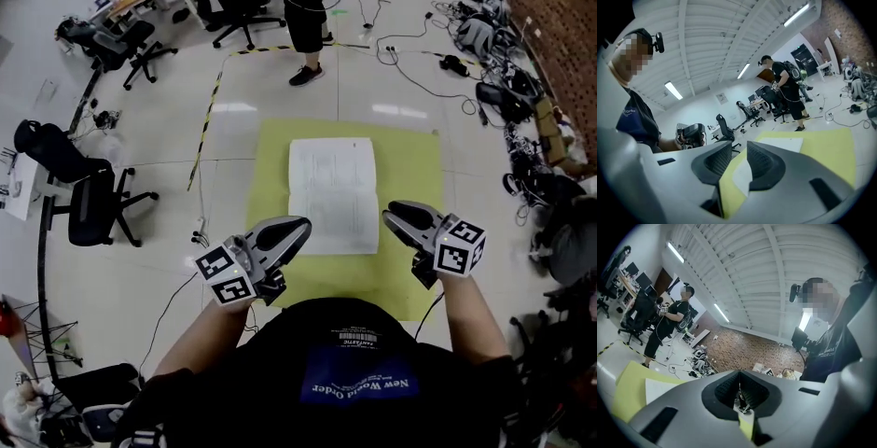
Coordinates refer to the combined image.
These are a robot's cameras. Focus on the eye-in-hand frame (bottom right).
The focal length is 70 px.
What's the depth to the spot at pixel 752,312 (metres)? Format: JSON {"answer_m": 2.64}
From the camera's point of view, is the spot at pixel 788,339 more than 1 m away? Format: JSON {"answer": true}
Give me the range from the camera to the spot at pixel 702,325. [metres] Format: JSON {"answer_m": 6.16}
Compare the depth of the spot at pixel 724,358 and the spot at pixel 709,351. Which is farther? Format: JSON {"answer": "spot at pixel 709,351"}
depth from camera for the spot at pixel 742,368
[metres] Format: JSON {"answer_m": 2.56}
